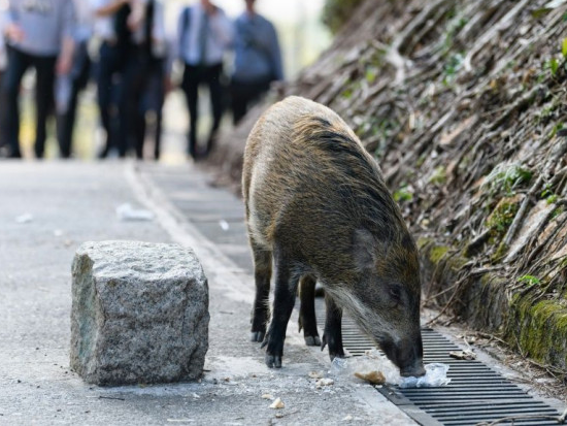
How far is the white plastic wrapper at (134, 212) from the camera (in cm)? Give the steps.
Opposite edges: (115, 212), (152, 213)
Physical size: about 28.5 cm
Size in the image = sqrt((152 - 115)^2 + (213 - 212)^2) = 37 px
Focal length: about 2230 px
Distance = focal length * physical size / size in the image = 2230 * 28.5 / 37 = 1717.7 cm
